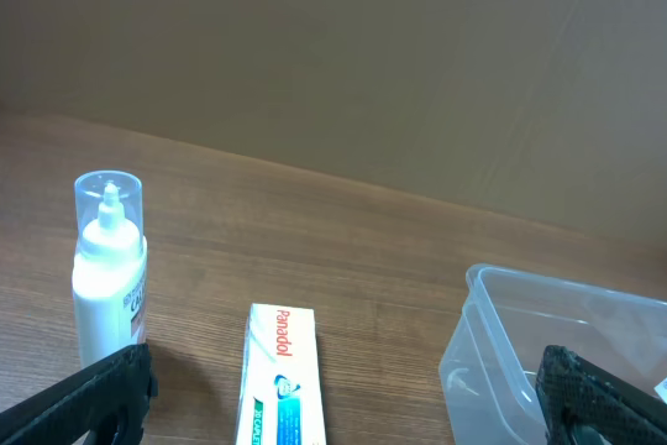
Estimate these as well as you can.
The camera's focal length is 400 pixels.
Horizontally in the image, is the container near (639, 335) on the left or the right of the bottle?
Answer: right
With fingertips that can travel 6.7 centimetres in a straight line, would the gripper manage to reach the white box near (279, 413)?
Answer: no
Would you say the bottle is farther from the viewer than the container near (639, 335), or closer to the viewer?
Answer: closer
